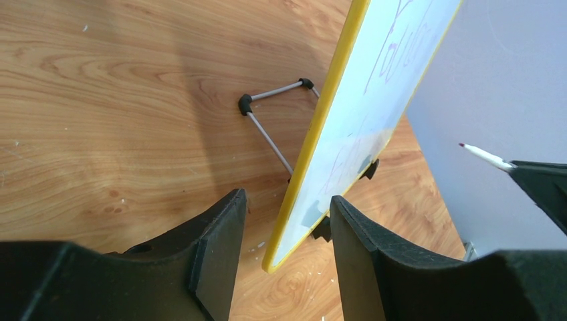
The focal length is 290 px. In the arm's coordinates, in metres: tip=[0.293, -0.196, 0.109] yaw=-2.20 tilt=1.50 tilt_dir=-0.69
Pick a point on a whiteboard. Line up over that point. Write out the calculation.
Whiteboard: at (394, 29)
Where the gripper would land: (194, 244)
Error right in the picture ~ 0.017 m
Error up in the picture ~ 0.089 m
Picture right, in the arm's axes = (cos(yaw), sin(yaw)) = (cos(-2.20), sin(-2.20)) = (-0.589, -0.808)
Picture up, in the arm's axes = (-sin(yaw), cos(yaw)) = (0.808, -0.589)
Move = error right * picture right + error up * picture up = 0.017 * (-0.589, -0.808) + 0.089 * (0.808, -0.589) = (0.062, -0.066) m
Target = tip + move = (0.293, -0.196) + (0.062, -0.066) = (0.355, -0.262) m
Length of the move = sqrt(0.062**2 + (-0.066)**2) = 0.091 m
Lined up before the move (within 0.02 m)? 0.091 >= 0.02, so no
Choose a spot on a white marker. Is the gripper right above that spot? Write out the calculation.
White marker: at (499, 163)
Where the gripper would land: (194, 244)
Error right in the picture ~ 0.218 m
Error up in the picture ~ 0.094 m
Picture right, in the arm's axes = (cos(yaw), sin(yaw)) = (cos(-2.20), sin(-2.20)) = (-0.589, -0.808)
Picture up, in the arm's axes = (-sin(yaw), cos(yaw)) = (0.808, -0.589)
Move = error right * picture right + error up * picture up = 0.218 * (-0.589, -0.808) + 0.094 * (0.808, -0.589) = (-0.052, -0.232) m
Target = tip + move = (0.293, -0.196) + (-0.052, -0.232) = (0.241, -0.428) m
Length of the move = sqrt((-0.052)**2 + (-0.232)**2) = 0.238 m
Lined up (within 0.02 m)? 0.238 >= 0.02, so no
